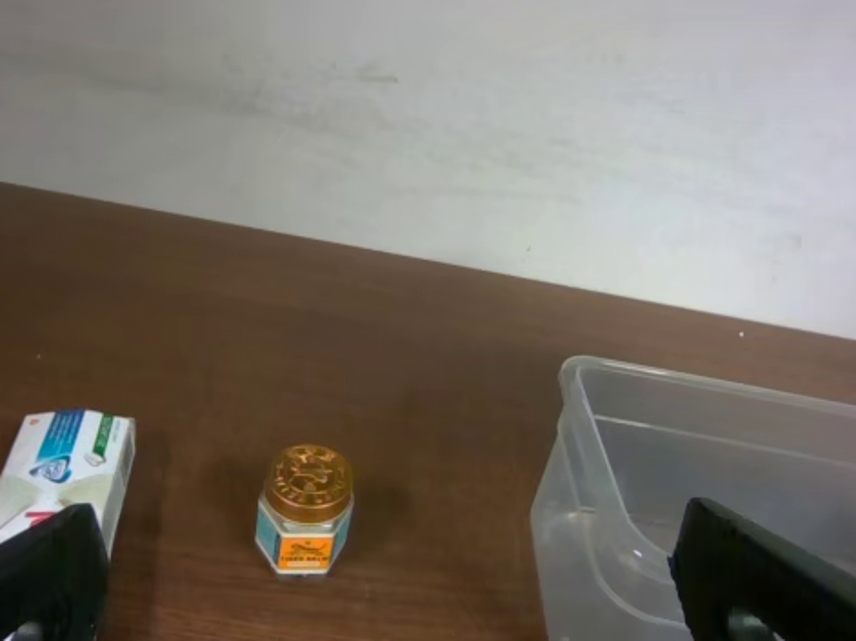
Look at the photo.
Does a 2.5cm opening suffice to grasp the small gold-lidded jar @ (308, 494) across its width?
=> nope
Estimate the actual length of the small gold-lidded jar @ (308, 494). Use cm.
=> It's about 5.9cm long.
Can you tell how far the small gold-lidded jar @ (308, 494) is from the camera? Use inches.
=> The small gold-lidded jar @ (308, 494) sits about 10.0in away.
